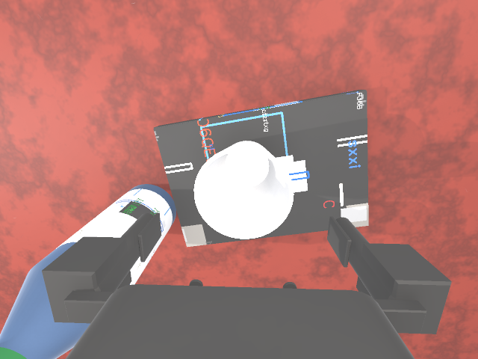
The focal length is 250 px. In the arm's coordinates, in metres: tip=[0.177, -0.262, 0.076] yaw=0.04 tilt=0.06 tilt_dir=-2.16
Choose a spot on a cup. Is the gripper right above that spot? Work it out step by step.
Cup: at (243, 191)
Spot straight below the gripper: (248, 179)
Offset right in the picture ≈ -0.003 m
Offset up in the picture ≈ -0.009 m
Picture right, in the arm's axes = (cos(yaw), sin(yaw)) = (cos(0.04), sin(0.04)) = (0.999, 0.040)
Picture up, in the arm's axes = (-sin(yaw), cos(yaw)) = (-0.040, 0.999)
Move = offset right × picture right + offset up × picture up = -0.003 × (0.999, 0.040) + (-0.009) × (-0.040, 0.999) = (-0.003, -0.009) m
Target = tip + move = (0.177, -0.262) + (-0.003, -0.009) = (0.174, -0.271) m
Length of the move = √((-0.003)² + (-0.009)²) = 0.009 m
Lined up (within 0.02 m)? 0.009 < 0.02, so yes
